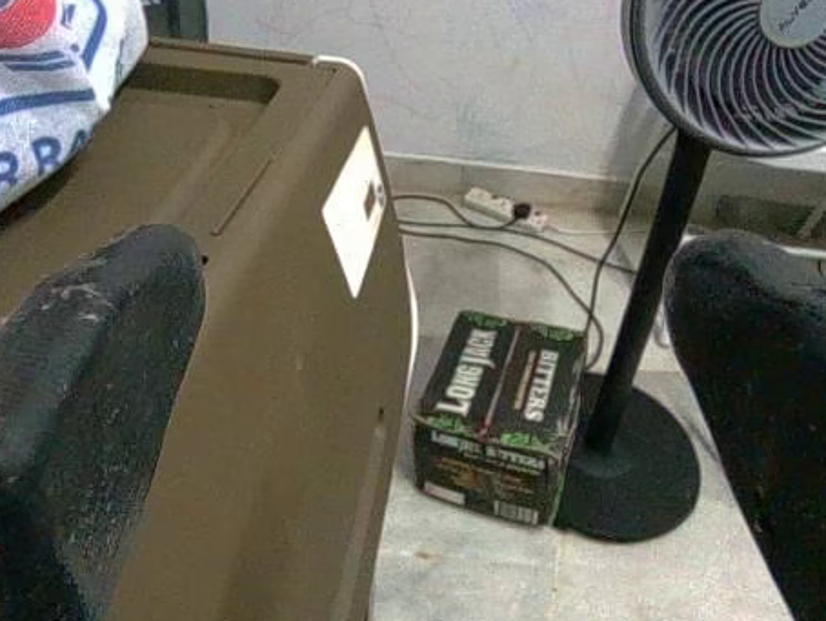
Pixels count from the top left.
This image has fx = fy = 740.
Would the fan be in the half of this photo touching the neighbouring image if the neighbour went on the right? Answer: Yes
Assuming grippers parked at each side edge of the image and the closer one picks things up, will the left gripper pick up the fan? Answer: No
